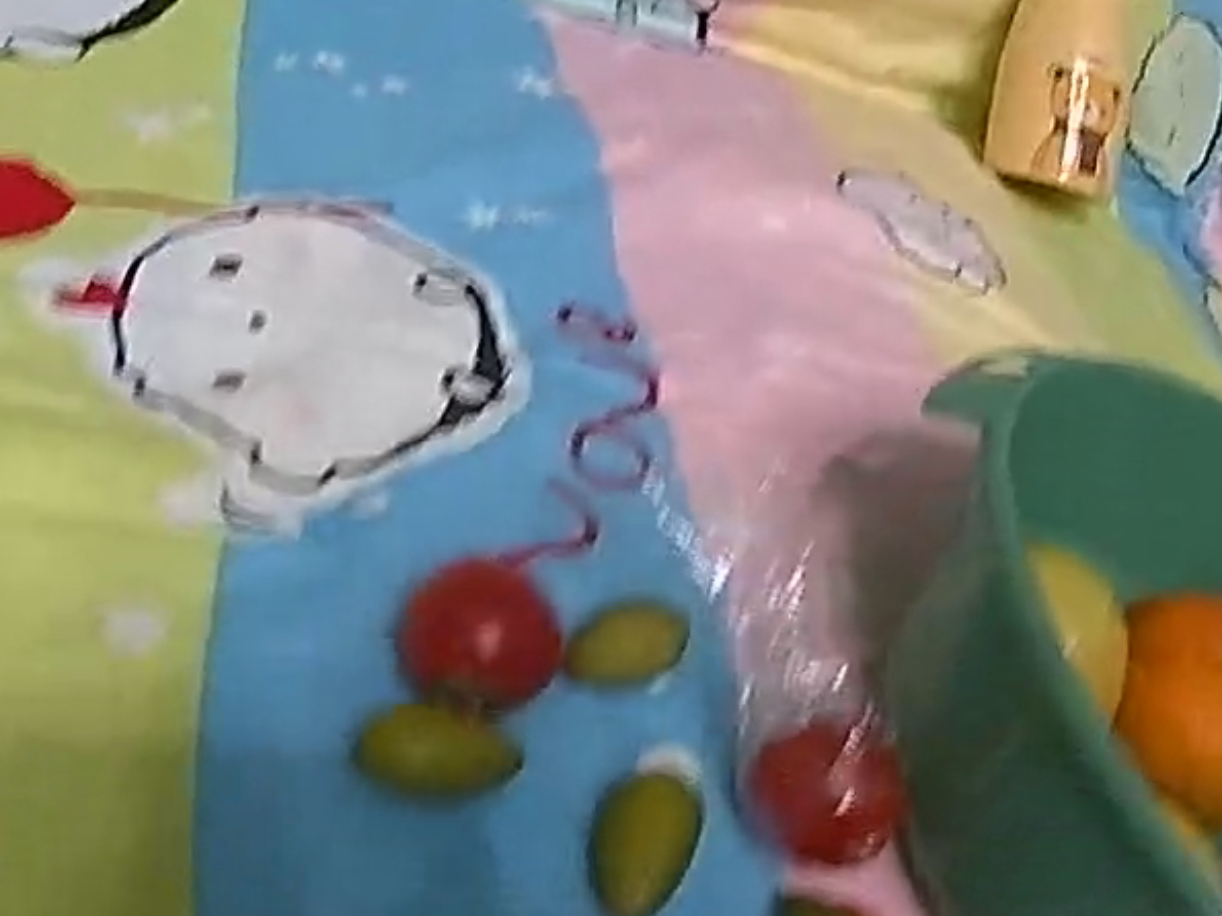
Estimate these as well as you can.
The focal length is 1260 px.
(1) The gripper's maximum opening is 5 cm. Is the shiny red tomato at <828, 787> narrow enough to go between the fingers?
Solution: Yes.
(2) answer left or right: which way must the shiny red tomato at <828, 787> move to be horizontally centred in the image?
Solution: Left.
